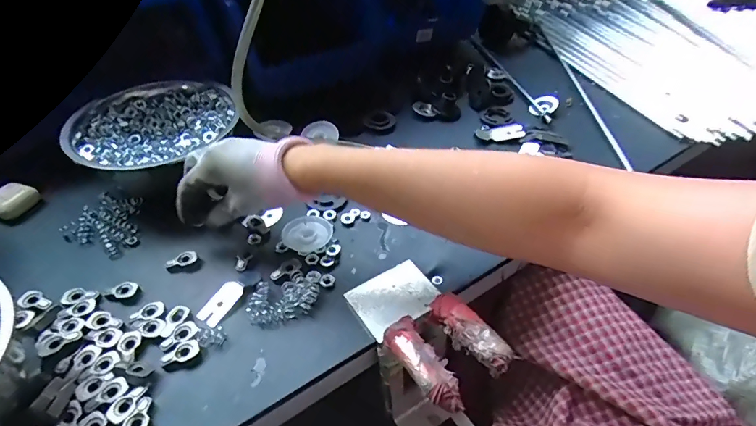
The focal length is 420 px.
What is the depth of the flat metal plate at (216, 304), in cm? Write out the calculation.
Edge pixels: (238, 282), (203, 322)
Real span ≈ 4.8 cm
Span in the image = √((238 − 203)² + (322 − 282)²) = 53 px
Distance from the camera = focal length × real span / span in the image = 420 × 4.8 / 53 = 38.0 cm
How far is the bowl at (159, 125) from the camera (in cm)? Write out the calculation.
Edge pixels: (59, 144), (235, 109)
Real span ≈ 20.8 cm
Span in the image = √((235 − 59)² + (144 − 109)²) = 179 px
Distance from the camera = focal length × real span / span in the image = 420 × 20.8 / 179 = 48.8 cm
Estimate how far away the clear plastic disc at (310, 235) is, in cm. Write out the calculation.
Edge pixels: (280, 234), (333, 234)
Real span ≈ 5.4 cm
Span in the image = 333 − 280 = 53 px
Distance from the camera = focal length × real span / span in the image = 420 × 5.4 / 53 = 42.8 cm
